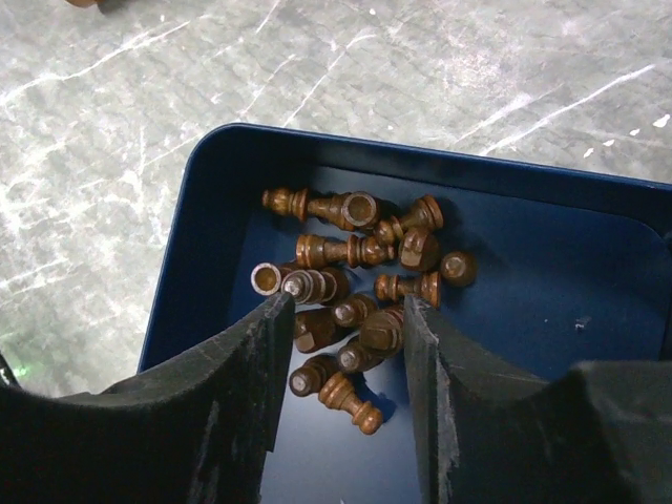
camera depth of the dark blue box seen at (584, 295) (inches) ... 6.9
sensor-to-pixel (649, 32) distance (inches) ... 7.1
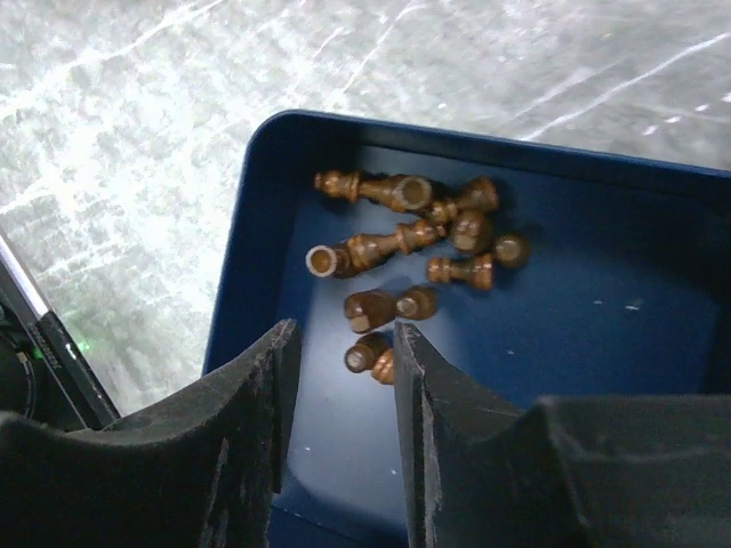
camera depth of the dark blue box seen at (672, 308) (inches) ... 7.6
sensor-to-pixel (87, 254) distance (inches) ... 11.3
